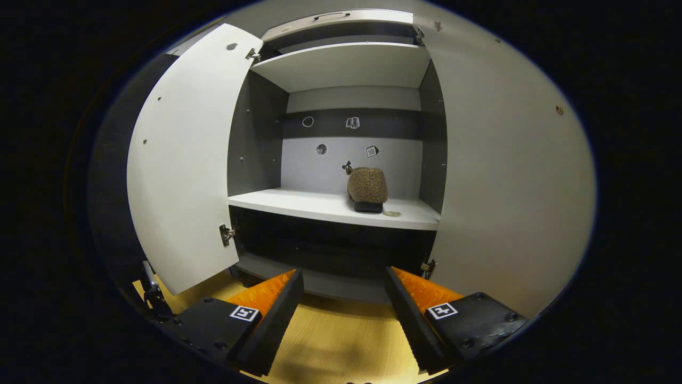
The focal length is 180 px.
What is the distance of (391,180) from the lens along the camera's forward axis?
525mm

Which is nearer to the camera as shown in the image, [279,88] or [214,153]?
[214,153]

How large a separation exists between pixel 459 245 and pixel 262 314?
0.22 m

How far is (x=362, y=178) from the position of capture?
0.30m

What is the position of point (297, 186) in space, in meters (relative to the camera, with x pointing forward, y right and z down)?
(0.604, -0.165, -0.041)

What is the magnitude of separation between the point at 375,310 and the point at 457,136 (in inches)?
19.34

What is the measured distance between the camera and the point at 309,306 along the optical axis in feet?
1.22

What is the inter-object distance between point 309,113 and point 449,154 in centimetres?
51.4

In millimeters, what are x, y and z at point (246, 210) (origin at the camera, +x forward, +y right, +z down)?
(429, -271, 45)

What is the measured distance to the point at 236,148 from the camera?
14.71 inches

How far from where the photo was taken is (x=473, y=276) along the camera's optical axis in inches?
4.70

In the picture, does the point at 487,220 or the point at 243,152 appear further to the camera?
the point at 243,152

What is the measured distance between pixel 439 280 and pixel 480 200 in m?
0.15

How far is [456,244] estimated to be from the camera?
18.1 centimetres

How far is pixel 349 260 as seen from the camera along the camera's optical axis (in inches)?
17.83

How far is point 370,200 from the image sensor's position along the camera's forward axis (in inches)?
11.54

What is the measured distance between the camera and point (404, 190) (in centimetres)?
52.0

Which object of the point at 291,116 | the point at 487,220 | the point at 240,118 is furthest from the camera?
the point at 291,116

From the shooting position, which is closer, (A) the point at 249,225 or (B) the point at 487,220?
(B) the point at 487,220

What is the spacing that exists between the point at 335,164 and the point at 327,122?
0.17 m

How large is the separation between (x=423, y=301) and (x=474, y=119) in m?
0.22

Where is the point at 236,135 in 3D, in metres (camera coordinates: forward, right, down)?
(0.363, -0.281, -0.183)

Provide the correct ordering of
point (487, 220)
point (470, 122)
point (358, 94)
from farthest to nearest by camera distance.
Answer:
point (358, 94) > point (470, 122) > point (487, 220)
